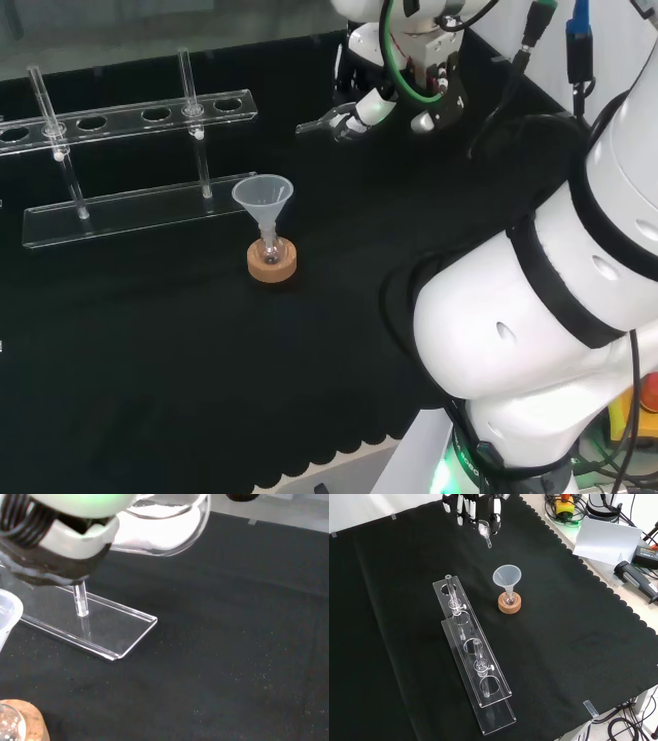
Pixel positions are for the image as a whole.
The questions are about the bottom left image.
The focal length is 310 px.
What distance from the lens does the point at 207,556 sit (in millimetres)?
621

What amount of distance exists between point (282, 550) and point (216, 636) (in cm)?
32.8

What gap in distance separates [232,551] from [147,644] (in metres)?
0.330

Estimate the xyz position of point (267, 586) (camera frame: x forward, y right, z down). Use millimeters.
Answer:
(538, 173, -53)

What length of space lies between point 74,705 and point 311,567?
19.53 inches

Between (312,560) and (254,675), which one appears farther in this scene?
(312,560)

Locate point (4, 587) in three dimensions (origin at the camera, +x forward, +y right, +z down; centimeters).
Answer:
(49.8, -25.3, -4.7)

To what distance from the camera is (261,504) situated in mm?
1016

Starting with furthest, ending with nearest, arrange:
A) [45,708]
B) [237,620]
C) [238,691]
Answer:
[237,620] → [238,691] → [45,708]

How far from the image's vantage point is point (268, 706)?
0.340 meters

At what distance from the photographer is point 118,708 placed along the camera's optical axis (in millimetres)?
330

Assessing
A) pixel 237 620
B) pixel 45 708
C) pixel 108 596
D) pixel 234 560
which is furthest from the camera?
pixel 234 560

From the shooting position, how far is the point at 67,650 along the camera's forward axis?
396 millimetres

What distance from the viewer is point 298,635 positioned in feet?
1.434

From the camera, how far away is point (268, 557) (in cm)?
62.5

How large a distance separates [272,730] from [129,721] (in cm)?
14.3

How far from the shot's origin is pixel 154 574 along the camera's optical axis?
0.557 m

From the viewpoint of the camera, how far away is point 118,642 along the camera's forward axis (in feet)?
1.335

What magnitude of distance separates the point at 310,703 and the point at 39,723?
27.8cm

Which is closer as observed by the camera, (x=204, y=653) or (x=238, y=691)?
(x=238, y=691)

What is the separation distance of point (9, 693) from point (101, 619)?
0.150 m

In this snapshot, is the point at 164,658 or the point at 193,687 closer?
the point at 193,687

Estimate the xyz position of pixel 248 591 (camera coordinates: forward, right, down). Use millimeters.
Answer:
(526, 139, -45)
